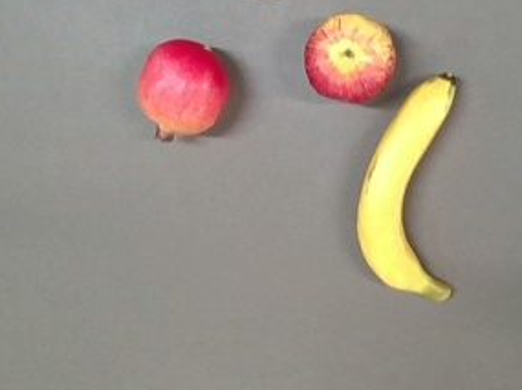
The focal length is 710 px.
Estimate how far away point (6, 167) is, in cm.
67.8
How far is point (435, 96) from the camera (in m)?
0.579
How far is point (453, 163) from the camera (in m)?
0.615
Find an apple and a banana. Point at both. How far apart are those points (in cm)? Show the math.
Apple: at (350, 57), depth ≈ 55.5 cm
Banana: at (413, 130), depth ≈ 58.1 cm
Gap across the image ≈ 7.6 cm
Depth gap = 58.1 - 55.5 = 2.6 cm
Straight-line distance = √(gap across the image² + depth gap²) = √(7.6² + 2.6²) = 8.0 cm
